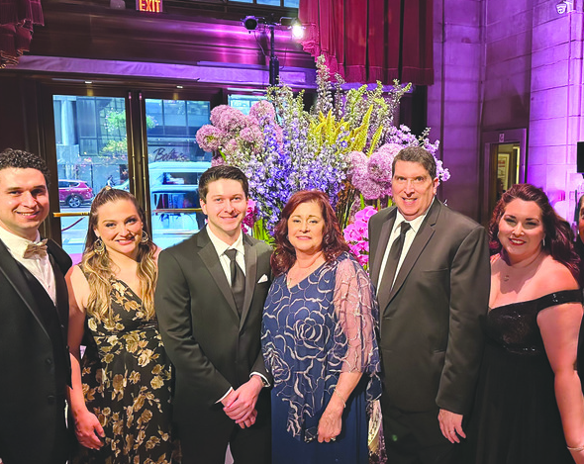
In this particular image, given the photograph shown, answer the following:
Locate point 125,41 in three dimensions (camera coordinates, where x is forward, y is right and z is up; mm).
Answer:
(4700, -1557, 1792)

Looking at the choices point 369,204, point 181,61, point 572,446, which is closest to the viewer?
point 572,446

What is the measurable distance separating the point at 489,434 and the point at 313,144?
53.6 inches

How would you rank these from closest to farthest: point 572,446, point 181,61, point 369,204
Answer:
point 572,446
point 369,204
point 181,61

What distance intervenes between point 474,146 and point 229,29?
10.3 feet

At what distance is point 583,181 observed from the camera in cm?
490

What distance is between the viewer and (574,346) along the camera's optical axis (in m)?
1.57

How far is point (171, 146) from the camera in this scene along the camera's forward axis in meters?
5.30

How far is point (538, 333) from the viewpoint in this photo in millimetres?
1616

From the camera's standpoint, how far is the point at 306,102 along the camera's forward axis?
552 centimetres

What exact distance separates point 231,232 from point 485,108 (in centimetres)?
484

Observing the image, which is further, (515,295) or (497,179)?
(497,179)

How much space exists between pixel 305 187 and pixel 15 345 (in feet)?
3.95

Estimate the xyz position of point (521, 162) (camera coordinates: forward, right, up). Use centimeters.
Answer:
(543, 260, 78)

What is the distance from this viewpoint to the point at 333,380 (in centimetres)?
177

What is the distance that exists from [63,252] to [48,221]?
3236 mm

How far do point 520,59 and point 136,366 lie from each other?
5214mm

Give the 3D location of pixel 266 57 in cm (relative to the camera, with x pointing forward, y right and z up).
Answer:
(515, -26, 182)

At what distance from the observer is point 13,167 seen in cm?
165

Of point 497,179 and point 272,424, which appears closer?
point 272,424

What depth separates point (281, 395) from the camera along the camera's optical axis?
5.93 ft

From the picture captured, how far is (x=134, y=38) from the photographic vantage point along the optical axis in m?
4.73

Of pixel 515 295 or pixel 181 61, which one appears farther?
pixel 181 61
